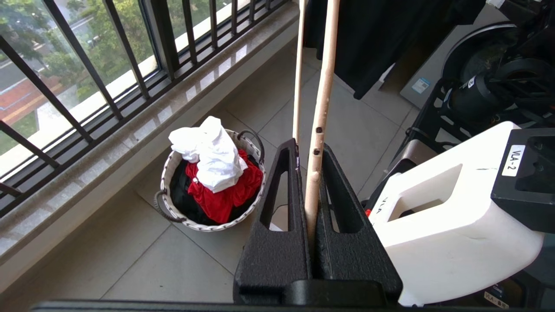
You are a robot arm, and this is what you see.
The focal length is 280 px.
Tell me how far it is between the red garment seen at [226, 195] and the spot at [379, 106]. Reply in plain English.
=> 123.8 cm or so.
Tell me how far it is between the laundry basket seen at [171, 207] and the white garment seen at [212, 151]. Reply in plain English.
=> 25.1 cm or so.
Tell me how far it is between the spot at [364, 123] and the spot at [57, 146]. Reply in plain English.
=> 151.3 cm or so.
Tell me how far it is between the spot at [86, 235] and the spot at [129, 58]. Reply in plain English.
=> 79.4 cm or so.
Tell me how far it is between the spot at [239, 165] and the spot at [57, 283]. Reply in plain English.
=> 89.4 cm or so.
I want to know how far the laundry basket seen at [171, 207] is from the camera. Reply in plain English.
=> 99.2 cm or so.
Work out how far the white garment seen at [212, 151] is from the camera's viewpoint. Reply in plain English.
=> Approximately 95.8 cm.
